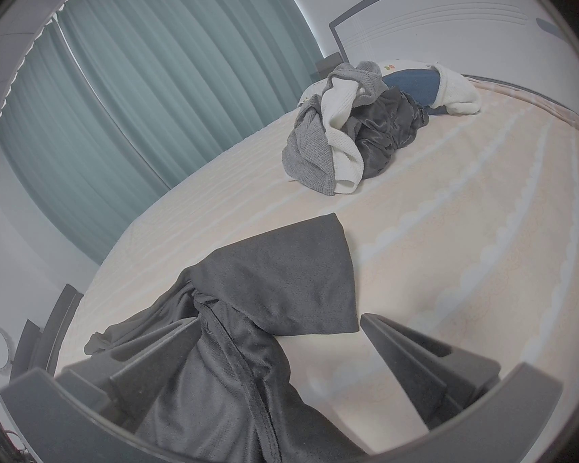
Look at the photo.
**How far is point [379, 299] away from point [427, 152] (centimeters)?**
Approx. 23 centimeters.

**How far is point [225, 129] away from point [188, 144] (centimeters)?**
Approx. 32 centimeters.

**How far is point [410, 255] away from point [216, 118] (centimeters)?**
Approx. 151 centimeters.

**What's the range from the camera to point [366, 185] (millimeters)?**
Approx. 215 millimeters.

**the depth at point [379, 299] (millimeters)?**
Approx. 121 millimeters.

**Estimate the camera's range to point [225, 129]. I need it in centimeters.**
Approx. 122 centimeters.

